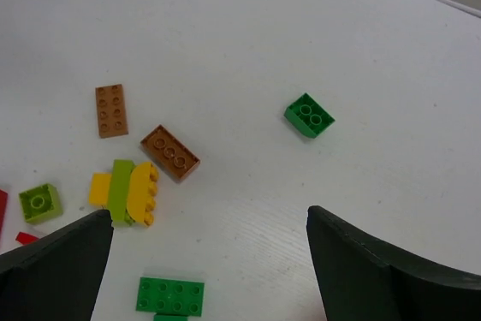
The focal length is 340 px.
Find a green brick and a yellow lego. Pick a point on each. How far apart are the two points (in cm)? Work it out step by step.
Green brick: pixel (303, 113), depth ~ 39.3 cm
Yellow lego: pixel (139, 205), depth ~ 33.1 cm
Gap across the image ~ 20.2 cm
Depth gap = 39.3 - 33.1 = 6.2 cm
Total distance = sqrt(gap across the image**2 + depth gap**2) = sqrt(20.2**2 + 6.2**2) = 21.1 cm
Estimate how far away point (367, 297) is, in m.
0.088
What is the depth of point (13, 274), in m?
0.080
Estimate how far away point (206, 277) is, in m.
0.340
